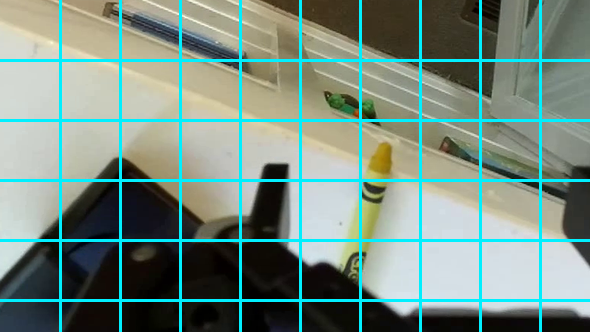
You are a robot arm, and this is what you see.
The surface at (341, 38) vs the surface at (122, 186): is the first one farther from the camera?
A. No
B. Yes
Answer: B. Yes
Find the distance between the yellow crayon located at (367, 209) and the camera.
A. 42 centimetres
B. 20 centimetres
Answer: B. 20 centimetres
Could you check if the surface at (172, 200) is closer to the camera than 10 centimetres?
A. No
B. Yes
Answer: A. No
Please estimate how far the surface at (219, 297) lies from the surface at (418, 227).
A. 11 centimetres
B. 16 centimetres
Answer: A. 11 centimetres
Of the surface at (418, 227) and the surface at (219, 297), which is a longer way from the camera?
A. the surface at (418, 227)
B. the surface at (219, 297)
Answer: A. the surface at (418, 227)
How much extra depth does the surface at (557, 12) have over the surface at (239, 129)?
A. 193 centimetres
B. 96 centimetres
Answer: B. 96 centimetres
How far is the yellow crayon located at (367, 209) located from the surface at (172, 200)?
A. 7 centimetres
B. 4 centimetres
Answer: A. 7 centimetres
